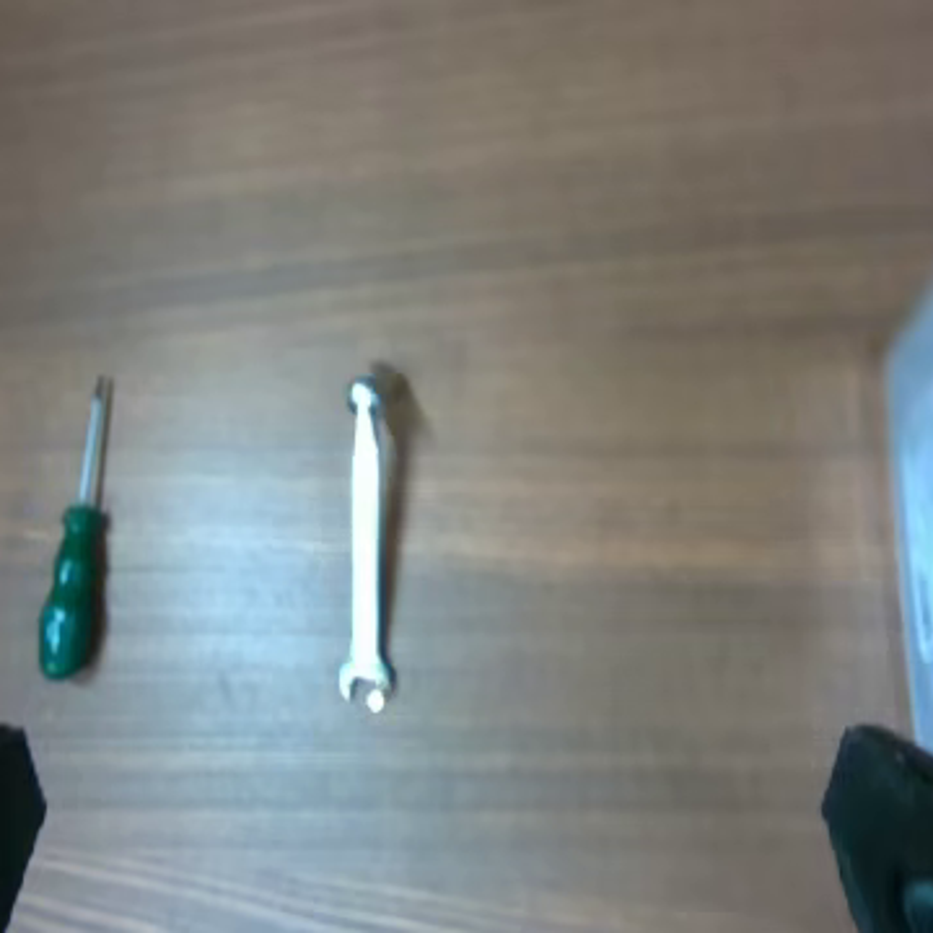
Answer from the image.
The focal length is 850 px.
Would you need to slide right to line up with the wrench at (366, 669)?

no

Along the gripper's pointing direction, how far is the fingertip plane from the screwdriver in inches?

about 8.5 inches

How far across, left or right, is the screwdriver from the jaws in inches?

6.0 inches left

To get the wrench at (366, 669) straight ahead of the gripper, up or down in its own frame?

down

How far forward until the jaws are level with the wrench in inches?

about 7.6 inches

